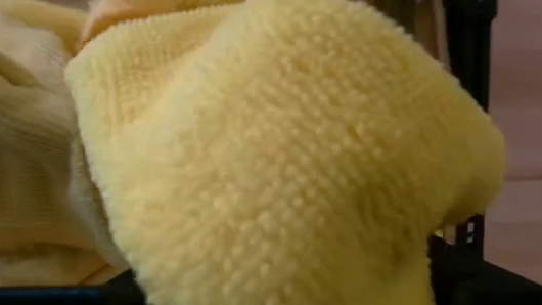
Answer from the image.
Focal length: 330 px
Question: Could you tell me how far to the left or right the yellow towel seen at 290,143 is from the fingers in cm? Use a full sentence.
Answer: To line the gripper up with the yellow towel seen at 290,143, it needs to move 0.6 cm left.

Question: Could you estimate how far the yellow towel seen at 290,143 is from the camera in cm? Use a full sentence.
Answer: The depth of the yellow towel seen at 290,143 is 6.0 cm.

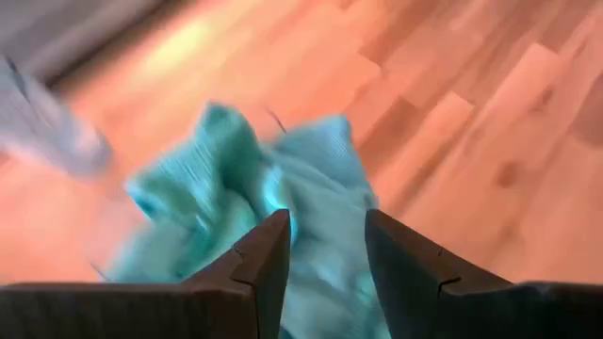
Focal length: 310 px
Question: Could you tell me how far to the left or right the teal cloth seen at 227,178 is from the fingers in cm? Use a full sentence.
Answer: To line the gripper up with the teal cloth seen at 227,178, it needs to move 6.5 cm left.

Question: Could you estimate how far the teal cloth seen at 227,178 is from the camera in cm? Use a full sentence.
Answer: The depth of the teal cloth seen at 227,178 is 21.7 cm.

